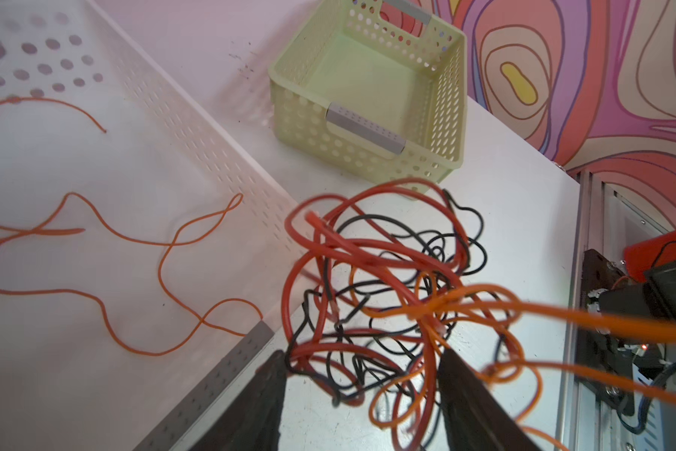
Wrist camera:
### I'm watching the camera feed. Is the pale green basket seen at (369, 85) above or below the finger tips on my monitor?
Above

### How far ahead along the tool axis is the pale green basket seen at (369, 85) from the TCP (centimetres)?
About 39 centimetres

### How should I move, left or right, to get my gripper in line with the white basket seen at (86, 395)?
Left

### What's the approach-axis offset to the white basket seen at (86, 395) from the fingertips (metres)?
About 0.04 metres

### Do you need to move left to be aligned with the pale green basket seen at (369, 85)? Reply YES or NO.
NO

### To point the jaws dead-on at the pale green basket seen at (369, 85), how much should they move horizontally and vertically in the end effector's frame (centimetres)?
Right by 2 centimetres, up by 9 centimetres

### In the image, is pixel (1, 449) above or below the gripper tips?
Below

